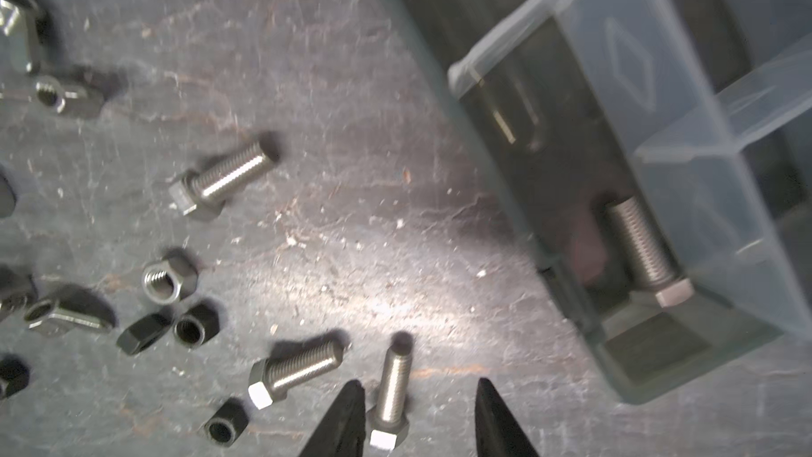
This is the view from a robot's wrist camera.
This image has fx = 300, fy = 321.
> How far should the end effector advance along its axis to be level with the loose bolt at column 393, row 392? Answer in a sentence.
Only counting the approach direction, the loose bolt at column 393, row 392 is forward of the fingertip plane by 55 millimetres.
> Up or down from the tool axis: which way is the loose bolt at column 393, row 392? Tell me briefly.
Move down.
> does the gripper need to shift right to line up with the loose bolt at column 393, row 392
No
